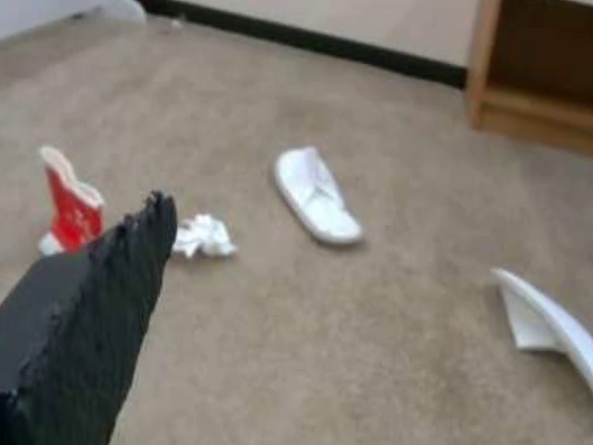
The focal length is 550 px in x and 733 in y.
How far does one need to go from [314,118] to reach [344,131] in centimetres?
8.0

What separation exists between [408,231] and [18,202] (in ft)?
1.93

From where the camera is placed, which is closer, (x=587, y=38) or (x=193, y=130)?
(x=193, y=130)

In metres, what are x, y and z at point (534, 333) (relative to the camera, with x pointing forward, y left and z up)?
(0.678, -0.306, -0.107)

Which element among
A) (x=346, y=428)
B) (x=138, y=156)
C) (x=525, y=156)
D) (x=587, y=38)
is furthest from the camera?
(x=587, y=38)

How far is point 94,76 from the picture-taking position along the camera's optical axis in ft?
4.18

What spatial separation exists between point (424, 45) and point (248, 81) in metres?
0.57

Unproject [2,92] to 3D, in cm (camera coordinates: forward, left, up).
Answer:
(114.0, 56.7, 19.2)

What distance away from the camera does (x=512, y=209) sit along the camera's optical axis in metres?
1.01

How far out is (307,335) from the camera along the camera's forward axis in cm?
66.8

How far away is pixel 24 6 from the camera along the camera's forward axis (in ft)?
4.53

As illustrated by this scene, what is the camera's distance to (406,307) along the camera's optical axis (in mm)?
733

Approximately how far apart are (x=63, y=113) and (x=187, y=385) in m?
0.67

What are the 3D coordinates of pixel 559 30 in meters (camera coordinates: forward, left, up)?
(1.478, -0.748, 0.409)

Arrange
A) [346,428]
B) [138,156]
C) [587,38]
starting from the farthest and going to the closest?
[587,38] > [138,156] > [346,428]

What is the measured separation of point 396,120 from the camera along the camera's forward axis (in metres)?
1.32

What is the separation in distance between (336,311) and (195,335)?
180mm

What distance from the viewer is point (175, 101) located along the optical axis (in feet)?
4.03

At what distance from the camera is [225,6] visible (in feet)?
5.69

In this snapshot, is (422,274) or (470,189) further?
(470,189)

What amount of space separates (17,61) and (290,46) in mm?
747

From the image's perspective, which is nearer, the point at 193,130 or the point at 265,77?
the point at 193,130

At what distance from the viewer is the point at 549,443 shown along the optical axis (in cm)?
56.7
